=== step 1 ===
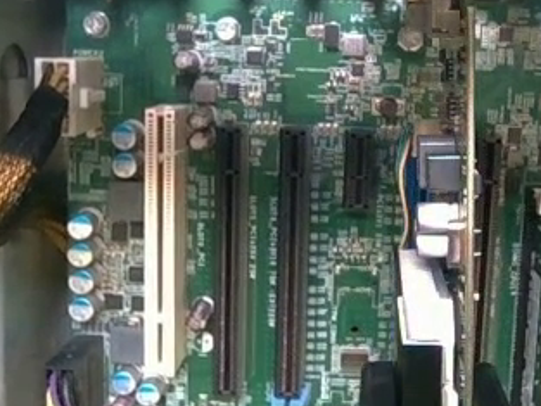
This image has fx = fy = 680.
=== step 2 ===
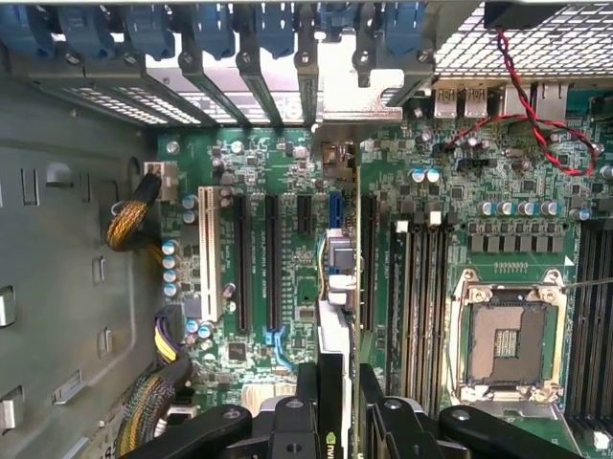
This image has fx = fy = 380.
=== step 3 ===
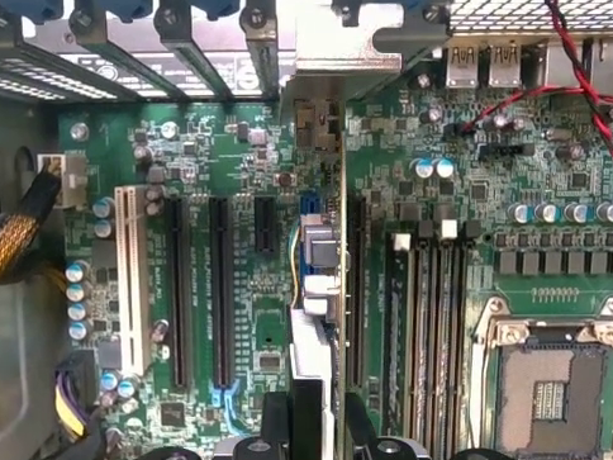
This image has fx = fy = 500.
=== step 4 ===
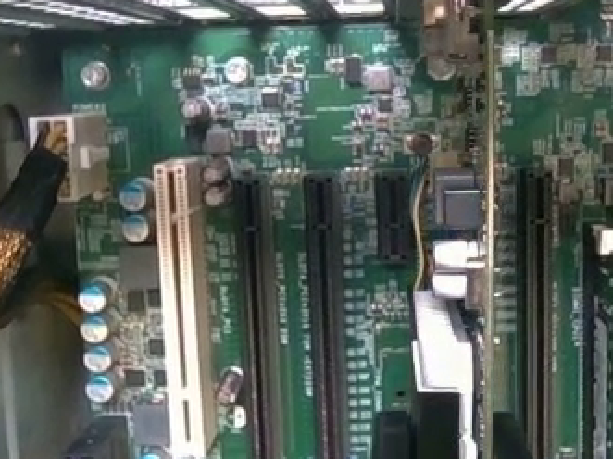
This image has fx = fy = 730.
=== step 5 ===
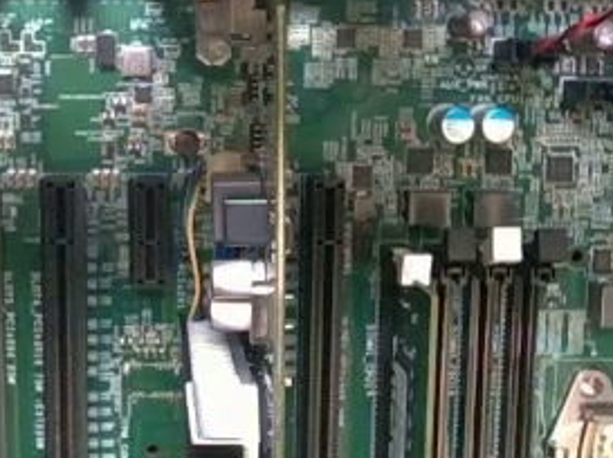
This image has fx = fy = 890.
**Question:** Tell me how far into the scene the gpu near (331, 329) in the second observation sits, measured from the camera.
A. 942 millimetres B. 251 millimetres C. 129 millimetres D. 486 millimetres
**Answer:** C

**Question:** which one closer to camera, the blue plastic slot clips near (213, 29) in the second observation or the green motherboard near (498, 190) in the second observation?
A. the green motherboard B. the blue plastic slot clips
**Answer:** B

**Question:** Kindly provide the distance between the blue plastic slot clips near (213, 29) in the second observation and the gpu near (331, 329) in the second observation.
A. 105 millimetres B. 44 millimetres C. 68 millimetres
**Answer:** A

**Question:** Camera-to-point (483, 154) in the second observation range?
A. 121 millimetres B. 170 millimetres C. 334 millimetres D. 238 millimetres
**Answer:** D

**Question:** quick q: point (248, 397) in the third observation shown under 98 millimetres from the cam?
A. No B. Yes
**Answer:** A

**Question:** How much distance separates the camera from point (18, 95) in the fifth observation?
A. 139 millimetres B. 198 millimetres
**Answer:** B

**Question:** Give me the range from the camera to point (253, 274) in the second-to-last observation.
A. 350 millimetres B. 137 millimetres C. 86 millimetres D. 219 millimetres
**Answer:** D

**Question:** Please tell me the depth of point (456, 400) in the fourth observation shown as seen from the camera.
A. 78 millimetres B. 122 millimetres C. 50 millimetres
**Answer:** B

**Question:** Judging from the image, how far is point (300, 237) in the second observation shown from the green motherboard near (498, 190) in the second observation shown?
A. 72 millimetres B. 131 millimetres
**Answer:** B

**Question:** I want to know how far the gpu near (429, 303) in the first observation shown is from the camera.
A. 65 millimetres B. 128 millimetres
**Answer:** B

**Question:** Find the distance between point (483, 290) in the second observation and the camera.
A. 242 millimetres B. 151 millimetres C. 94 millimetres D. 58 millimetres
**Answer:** A

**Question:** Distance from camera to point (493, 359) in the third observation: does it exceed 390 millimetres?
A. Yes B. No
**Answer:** B

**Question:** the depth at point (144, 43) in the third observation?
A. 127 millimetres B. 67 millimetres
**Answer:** A

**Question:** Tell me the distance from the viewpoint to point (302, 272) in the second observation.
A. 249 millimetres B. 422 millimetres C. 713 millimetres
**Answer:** A

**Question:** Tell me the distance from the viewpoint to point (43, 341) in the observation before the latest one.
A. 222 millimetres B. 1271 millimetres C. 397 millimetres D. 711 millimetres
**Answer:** A

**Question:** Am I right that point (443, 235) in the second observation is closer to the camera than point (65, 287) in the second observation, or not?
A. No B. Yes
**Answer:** A

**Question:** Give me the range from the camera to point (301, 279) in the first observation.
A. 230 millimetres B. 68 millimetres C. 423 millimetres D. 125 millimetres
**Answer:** A

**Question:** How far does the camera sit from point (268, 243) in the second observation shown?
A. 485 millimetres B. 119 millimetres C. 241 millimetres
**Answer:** C

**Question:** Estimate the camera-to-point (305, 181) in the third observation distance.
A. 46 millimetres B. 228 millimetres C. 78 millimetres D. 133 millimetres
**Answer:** B

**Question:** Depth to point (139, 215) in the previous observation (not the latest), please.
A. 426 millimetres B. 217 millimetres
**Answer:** B

